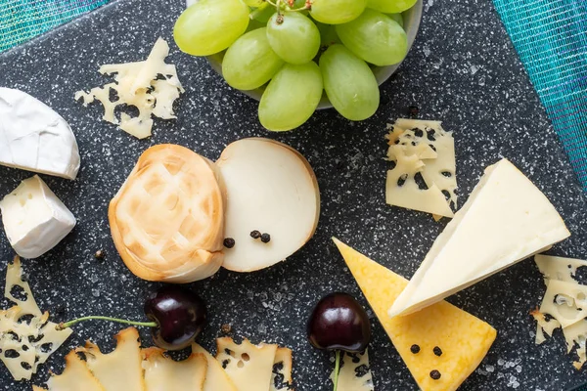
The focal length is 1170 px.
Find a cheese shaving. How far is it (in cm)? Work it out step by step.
Position in the image: (138, 91)
Endpoints: (103, 116), (175, 68)
Apparent size = √((175 − 103)² + (116 − 68)²) = 87 px
Real size ≈ 3.6 cm
Depth = focal length × real size / apparent size = 1170 × 3.6 / 87 = 48.4 cm
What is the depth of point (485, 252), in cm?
45.9
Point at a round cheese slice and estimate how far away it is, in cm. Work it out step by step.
Position in the image: (169, 216)
Endpoints: (169, 145), (170, 282)
Apparent size = √((170 − 169)² + (282 − 145)²) = 137 px
Real size ≈ 5.5 cm
Depth = focal length × real size / apparent size = 1170 × 5.5 / 137 = 47.0 cm
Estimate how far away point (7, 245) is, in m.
0.49
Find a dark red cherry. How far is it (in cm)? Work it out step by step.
Position in the image: (175, 317)
Endpoints: (170, 285), (180, 348)
Apparent size = √((180 − 170)² + (348 − 285)²) = 64 px
Real size ≈ 2.5 cm
Depth = focal length × real size / apparent size = 1170 × 2.5 / 64 = 45.7 cm
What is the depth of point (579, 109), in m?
0.52
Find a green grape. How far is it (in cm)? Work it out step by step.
Position in the image: (349, 83)
Endpoints: (330, 47), (368, 117)
Apparent size = √((368 − 330)² + (117 − 47)²) = 80 px
Real size ≈ 3.0 cm
Depth = focal length × real size / apparent size = 1170 × 3.0 / 80 = 43.9 cm
